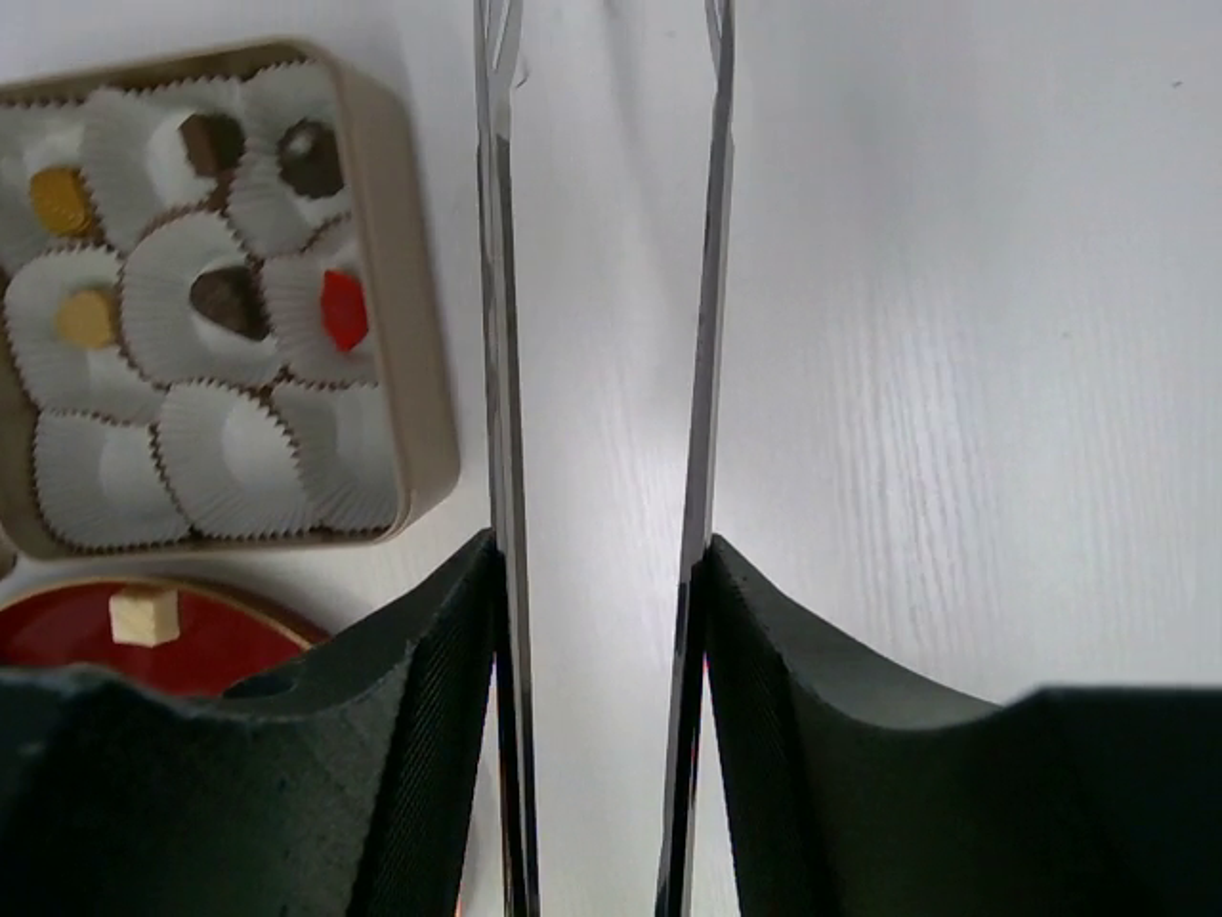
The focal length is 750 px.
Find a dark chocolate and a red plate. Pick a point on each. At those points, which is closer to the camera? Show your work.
Dark chocolate: pixel (214, 138), depth ≈ 29.5 cm
Red plate: pixel (235, 635), depth ≈ 36.5 cm
Compare the depths: 29.5 < 36.5
Closer to the camera: dark chocolate
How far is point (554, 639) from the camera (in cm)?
34.6
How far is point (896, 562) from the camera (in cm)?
31.6
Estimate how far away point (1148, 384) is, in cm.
28.8
